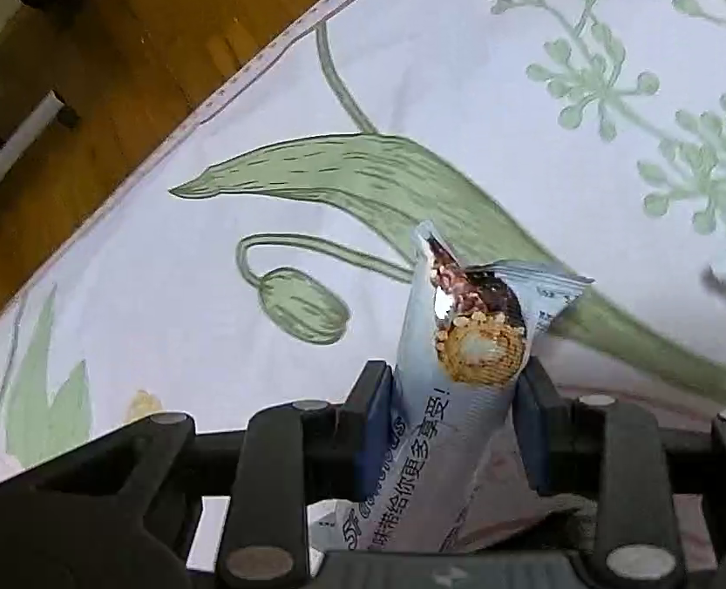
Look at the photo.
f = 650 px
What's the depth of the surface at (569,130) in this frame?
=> 22.3 centimetres, roughly.
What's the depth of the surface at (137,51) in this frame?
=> 104.1 centimetres, roughly.
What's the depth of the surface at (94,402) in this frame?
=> 27.8 centimetres, roughly.
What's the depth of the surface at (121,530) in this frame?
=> 6.8 centimetres, roughly.
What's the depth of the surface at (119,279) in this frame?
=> 29.7 centimetres, roughly.
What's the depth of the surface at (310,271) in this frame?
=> 24.9 centimetres, roughly.
